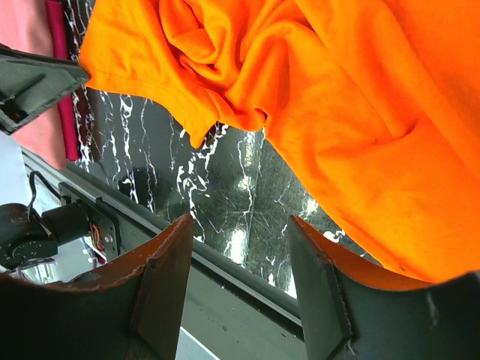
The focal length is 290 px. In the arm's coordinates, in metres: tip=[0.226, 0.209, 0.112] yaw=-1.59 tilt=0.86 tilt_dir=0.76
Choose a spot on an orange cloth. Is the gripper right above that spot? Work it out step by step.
Orange cloth: pixel (361, 90)
Going straight down, the gripper lands at: (322, 178)
Error right in the image ≈ 0.025 m
Error up in the image ≈ 0.063 m
Image right, in the arm's axes = (cos(yaw), sin(yaw)) = (cos(-1.59), sin(-1.59)) = (-0.019, -1.000)
Image up, in the arm's axes = (-sin(yaw), cos(yaw)) = (1.000, -0.019)
Move = error right × image right + error up × image up = 0.025 × (-0.019, -1.000) + 0.063 × (1.000, -0.019) = (0.063, -0.026) m
New position = tip + move = (0.226, 0.209) + (0.063, -0.026) = (0.289, 0.183) m
Distance to move = √(0.063² + (-0.026)²) = 0.068 m
Lined up (within 0.02 m)? 0.068 ≥ 0.02, so no
